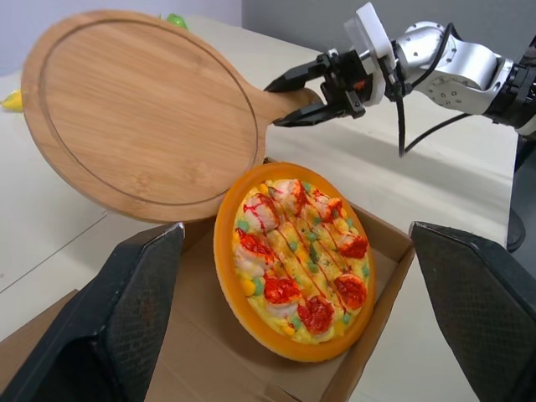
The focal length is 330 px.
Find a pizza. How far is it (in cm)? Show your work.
Pixel: (292, 255)
Edges: (249, 172), (340, 354)
Size in pixels = sqrt((340 - 249)^2 + (354 - 172)^2) = 203 px
Real size: about 15.9 cm
Depth = focal length * real size / size in pixels = 330 * 15.9 / 203 = 25.8 cm
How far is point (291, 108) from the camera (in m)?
0.348
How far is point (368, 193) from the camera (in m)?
0.410
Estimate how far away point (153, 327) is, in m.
0.075
